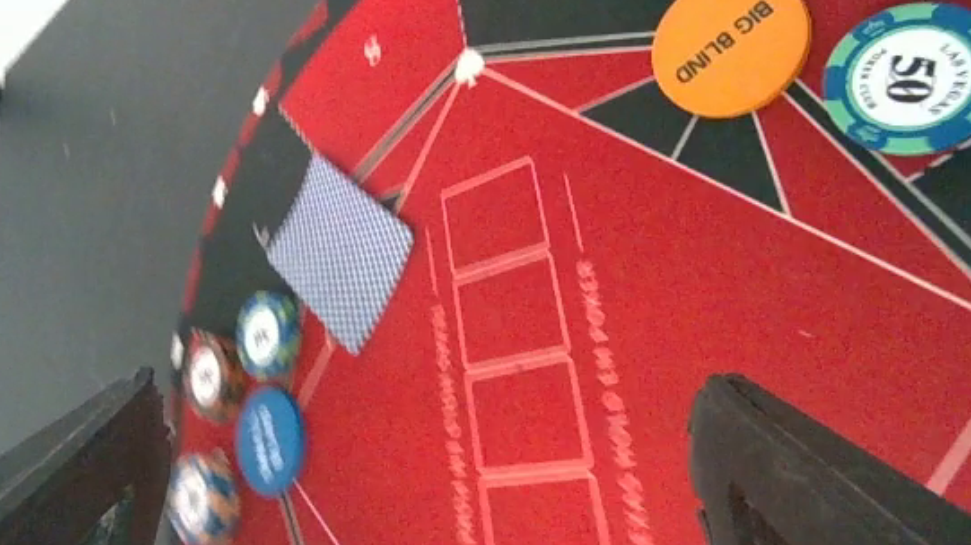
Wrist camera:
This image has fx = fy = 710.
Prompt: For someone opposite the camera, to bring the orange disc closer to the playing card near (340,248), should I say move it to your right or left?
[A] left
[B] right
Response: B

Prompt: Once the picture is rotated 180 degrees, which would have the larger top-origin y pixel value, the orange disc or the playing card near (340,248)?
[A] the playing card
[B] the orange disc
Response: B

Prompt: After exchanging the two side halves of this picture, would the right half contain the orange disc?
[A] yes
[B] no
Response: B

